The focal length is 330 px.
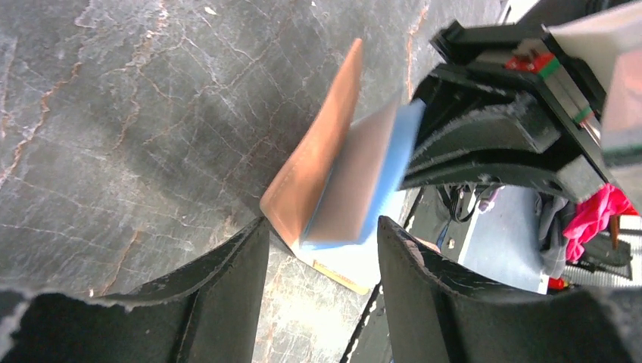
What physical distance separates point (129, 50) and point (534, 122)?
0.166m

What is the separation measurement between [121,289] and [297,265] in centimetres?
10.0

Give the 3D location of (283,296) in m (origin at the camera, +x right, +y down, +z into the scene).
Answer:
(-0.026, 0.070, 0.201)

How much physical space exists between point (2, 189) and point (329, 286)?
179 millimetres

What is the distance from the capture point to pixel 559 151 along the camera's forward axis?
0.128m

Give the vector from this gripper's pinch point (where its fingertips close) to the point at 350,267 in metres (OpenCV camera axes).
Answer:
(0.021, 0.045, 0.097)

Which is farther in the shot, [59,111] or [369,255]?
[369,255]

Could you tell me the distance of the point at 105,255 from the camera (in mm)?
135

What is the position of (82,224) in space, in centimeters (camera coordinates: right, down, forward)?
(-9.7, 1.7, 12.9)

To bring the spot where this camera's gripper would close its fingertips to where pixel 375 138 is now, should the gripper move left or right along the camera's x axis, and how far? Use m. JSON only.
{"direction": "right", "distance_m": 0.028}

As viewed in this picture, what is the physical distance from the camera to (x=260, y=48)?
189mm

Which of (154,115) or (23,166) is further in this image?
(154,115)

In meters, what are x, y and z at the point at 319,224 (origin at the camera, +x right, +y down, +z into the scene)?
(-0.003, 0.022, 0.174)

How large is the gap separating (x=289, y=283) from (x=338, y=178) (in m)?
0.075

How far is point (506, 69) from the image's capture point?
124mm

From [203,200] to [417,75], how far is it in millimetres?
244

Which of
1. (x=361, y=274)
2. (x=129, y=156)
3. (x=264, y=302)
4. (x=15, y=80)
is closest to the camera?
(x=15, y=80)

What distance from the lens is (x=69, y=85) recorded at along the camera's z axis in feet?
0.412

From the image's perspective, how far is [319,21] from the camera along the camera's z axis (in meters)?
0.223

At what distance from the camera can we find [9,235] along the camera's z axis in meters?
0.114

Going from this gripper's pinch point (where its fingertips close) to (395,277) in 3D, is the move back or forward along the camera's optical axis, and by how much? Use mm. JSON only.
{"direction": "back", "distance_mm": 42}

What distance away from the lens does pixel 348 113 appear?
18.2 cm

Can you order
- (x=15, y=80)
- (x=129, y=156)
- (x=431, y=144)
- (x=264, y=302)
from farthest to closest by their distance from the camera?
(x=264, y=302) > (x=431, y=144) > (x=129, y=156) > (x=15, y=80)

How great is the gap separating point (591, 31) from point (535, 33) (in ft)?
0.063

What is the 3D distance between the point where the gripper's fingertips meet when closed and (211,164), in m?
0.066

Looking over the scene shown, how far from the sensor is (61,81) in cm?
12.4

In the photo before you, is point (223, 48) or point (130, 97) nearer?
point (130, 97)
